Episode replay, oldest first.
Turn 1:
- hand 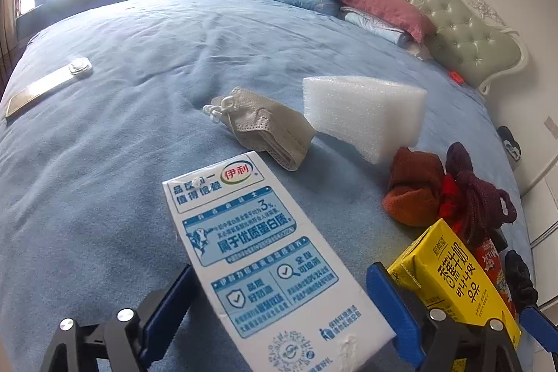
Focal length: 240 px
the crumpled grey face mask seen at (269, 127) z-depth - 15.9 cm
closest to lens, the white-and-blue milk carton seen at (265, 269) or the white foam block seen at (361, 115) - the white-and-blue milk carton
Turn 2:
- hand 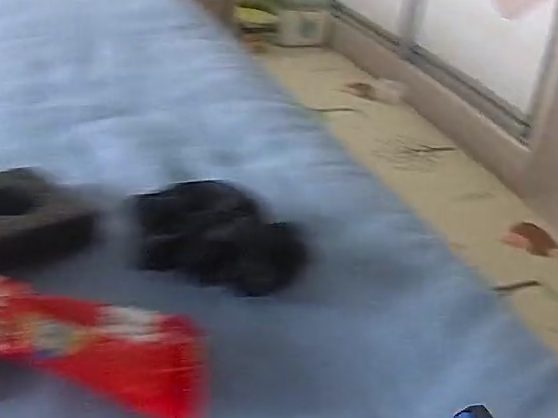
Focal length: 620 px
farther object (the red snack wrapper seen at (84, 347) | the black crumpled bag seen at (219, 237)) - the black crumpled bag
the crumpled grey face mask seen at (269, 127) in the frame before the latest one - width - 4.2 cm
